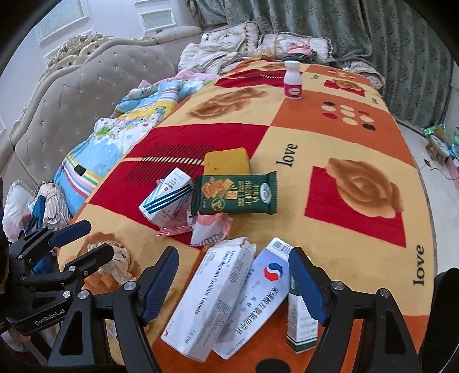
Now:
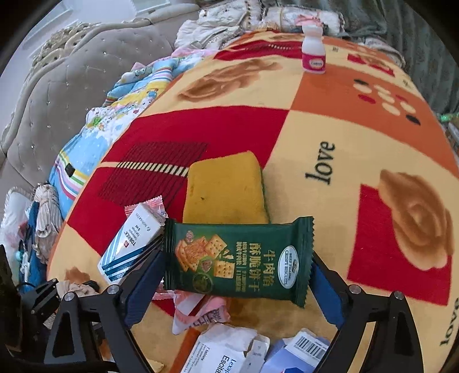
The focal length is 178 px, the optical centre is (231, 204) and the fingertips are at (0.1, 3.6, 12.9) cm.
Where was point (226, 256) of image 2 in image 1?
[233, 188]
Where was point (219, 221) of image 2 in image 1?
[228, 174]
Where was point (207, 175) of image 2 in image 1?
[217, 158]
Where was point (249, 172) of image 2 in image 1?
[243, 156]
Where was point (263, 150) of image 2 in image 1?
[251, 149]
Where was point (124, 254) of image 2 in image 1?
[164, 194]
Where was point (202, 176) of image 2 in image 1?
[214, 158]
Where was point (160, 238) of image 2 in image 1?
[189, 186]
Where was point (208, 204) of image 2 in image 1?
[219, 171]
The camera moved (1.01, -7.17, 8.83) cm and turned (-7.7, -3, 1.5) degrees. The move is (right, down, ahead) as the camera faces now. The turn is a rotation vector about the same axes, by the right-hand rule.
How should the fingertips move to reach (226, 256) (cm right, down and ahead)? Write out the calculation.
Match in image 1: (233, 188)
Lens distortion: small
Without the rotation = (233, 188) rotated by (7.7, 3, -1.5) degrees = (242, 163)
Parallax in y = 163 − 256 = -93 px
Pixels from centre = 163 − 204 = -41 px
Depth = (focal length × move down − pixels from centre × move ahead) / parallax = (178 × (-7.17) − (-41) × 8.83) / (-93) = (-1276.26 − (-362.03)) / (-93) = -914.23 / (-93) = 9.8 cm
Right of the camera = (x − centre x) × depth / focal length = (226 − 231) × 9.8 / 178 = -0.3 cm
Down from the camera = (y − centre y) × depth / focal length = (256 − 204) × 9.8 / 178 = 2.9 cm
From the fingertips = (right, down, depth) − fingertips = (-0.3, 2.9, 9.8) − (0.1, 3.6, 12.9) = (-0.4, -0.7, -3.1) cm
Is that point where the fingertips would close? maybe
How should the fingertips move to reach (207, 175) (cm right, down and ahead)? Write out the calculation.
Match in image 1: (217, 158)
Lens distortion: small
Without the rotation = (217, 158) rotated by (7.7, 3, -1.5) degrees = (224, 132)
Parallax in y = 132 − 175 = -43 px
Pixels from centre = 132 − 204 = -72 px
Depth = (focal length × move down − pixels from centre × move ahead) / parallax = (178 × (-7.17) − (-72) × 8.83) / (-43) = (-1276.26 − (-635.76)) / (-43) = -640.5 / (-43) = 14.9 cm
Right of the camera = (x − centre x) × depth / focal length = (207 − 231) × 14.9 / 178 = -2.0 cm
Down from the camera = (y − centre y) × depth / focal length = (175 − 204) × 14.9 / 178 = -2.4 cm
From the fingertips = (right, down, depth) − fingertips = (-2.0, -2.4, 14.9) − (0.1, 3.6, 12.9) = (-2.1, -6.0, 2.0) cm
Is that point where the fingertips would close? no
